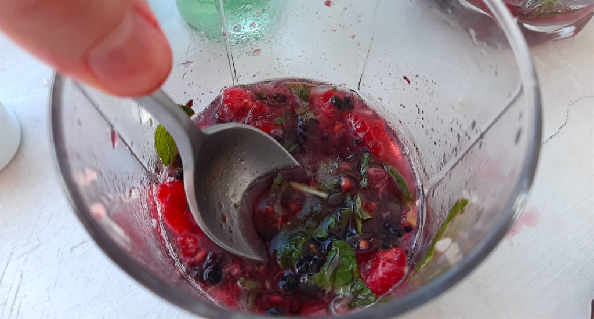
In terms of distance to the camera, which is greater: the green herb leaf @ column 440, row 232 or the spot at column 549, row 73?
the spot at column 549, row 73
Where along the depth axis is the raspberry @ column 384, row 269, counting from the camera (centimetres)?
approximately 18.2 centimetres
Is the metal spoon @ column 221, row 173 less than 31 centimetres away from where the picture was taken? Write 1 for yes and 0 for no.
1
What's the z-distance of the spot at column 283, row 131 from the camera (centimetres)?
approximately 21.9 centimetres
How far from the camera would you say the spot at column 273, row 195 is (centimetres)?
approximately 20.2 centimetres
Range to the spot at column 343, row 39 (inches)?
approximately 9.0 inches
